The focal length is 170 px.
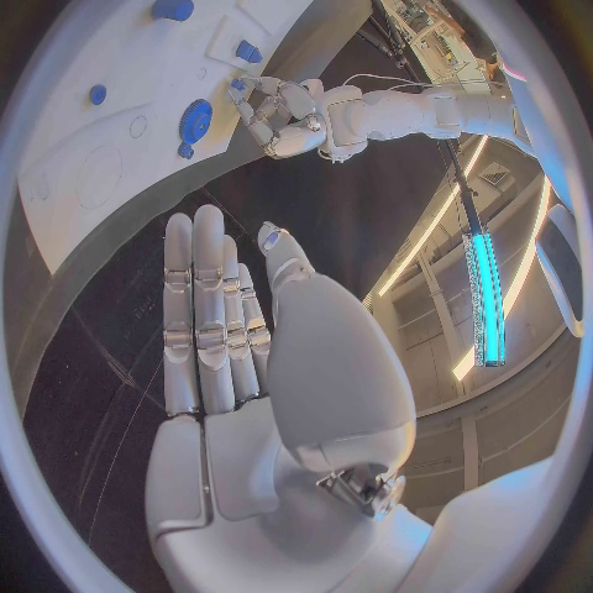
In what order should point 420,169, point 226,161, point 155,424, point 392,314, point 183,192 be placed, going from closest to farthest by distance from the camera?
1. point 183,192
2. point 226,161
3. point 155,424
4. point 420,169
5. point 392,314

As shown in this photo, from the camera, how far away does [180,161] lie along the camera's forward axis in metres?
0.214

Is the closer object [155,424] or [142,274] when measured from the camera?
[155,424]

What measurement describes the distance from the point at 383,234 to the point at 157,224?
140.1 centimetres

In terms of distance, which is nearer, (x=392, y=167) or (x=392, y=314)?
(x=392, y=167)

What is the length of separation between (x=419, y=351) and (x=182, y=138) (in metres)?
2.897

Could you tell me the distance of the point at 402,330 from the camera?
2365 millimetres

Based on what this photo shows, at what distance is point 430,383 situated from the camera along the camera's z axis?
1.665 metres

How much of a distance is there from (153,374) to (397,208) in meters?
1.559

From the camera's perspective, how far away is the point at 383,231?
1.049 m

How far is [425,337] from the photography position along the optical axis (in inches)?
77.83

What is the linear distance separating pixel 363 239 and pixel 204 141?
108.7 centimetres

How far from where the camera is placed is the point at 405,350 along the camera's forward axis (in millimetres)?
2203

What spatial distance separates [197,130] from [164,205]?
0.454 ft

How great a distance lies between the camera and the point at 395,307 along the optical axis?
258.7 centimetres

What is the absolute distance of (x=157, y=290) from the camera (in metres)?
0.601

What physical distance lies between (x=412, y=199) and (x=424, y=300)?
1.851m

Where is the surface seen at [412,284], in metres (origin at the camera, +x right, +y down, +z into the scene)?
(2.042, -0.146, 2.369)

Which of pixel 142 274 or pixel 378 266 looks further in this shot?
pixel 378 266

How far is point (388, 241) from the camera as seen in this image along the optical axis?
1.087 m

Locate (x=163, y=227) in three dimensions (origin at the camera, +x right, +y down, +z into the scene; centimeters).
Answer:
(-64.3, -27.6, 67.9)

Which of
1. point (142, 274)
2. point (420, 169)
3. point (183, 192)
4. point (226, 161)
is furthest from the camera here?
point (420, 169)

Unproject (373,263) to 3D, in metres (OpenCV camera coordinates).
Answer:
(0.646, -0.198, 1.193)
